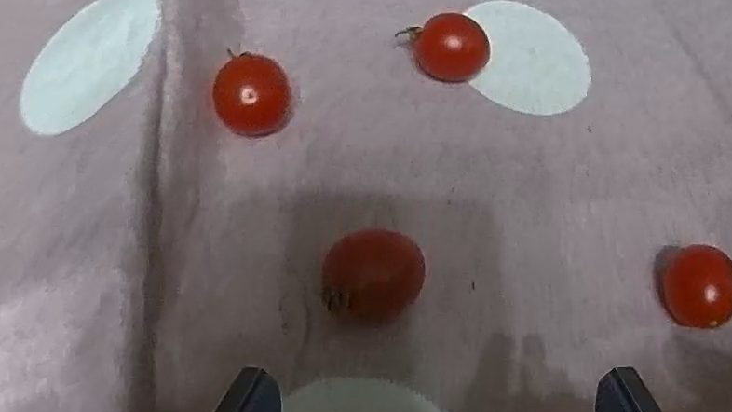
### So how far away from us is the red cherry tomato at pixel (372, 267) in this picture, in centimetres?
Approximately 15.9 centimetres.

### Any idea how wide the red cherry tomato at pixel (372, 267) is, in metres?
Around 0.029 metres, I'd say.

